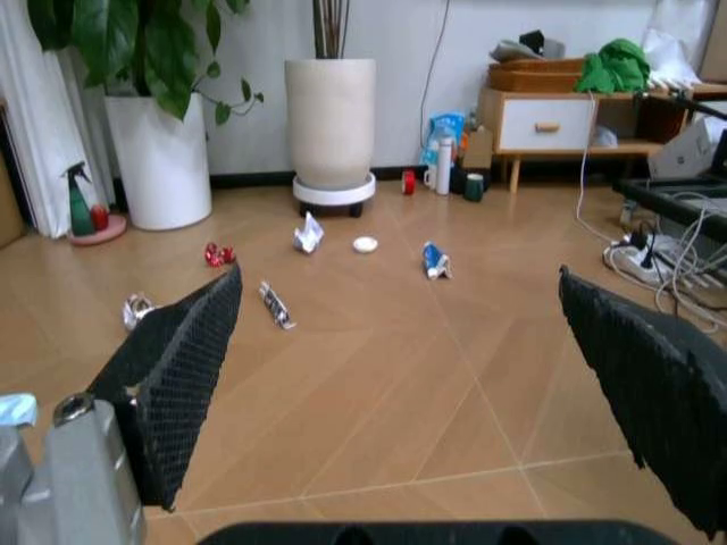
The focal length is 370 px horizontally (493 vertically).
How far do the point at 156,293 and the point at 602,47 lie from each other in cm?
229.1

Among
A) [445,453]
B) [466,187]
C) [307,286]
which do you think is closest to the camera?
[445,453]

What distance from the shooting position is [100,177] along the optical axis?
5.578ft

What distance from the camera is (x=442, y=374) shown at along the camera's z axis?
2.861 ft

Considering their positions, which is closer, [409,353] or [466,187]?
[409,353]

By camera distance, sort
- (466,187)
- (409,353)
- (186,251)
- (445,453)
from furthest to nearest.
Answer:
(466,187) → (186,251) → (409,353) → (445,453)

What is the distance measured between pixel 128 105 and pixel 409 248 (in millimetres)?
1164

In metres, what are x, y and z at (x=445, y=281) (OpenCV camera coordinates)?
(0.292, 0.016, 1.221)

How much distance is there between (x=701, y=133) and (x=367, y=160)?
1.511 meters

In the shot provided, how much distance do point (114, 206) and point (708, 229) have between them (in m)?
2.461

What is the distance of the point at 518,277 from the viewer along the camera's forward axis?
48.69 inches

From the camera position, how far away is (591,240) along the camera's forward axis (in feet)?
4.837

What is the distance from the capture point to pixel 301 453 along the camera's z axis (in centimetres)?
70.3

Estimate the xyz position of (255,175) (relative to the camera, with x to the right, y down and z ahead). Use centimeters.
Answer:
(-58.6, -42.0, 205.2)

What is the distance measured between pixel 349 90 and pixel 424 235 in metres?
0.539

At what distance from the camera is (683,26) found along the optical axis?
2.067 meters

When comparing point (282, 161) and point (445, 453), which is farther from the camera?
point (282, 161)

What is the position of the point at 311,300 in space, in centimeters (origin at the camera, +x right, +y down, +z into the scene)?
(-14.6, 5.9, 113.2)

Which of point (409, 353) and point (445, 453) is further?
point (409, 353)

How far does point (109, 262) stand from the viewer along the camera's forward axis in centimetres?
133.2

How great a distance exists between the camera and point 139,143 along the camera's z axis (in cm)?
144.4

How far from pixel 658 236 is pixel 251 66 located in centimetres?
193.6

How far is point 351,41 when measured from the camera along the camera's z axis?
1.907 meters
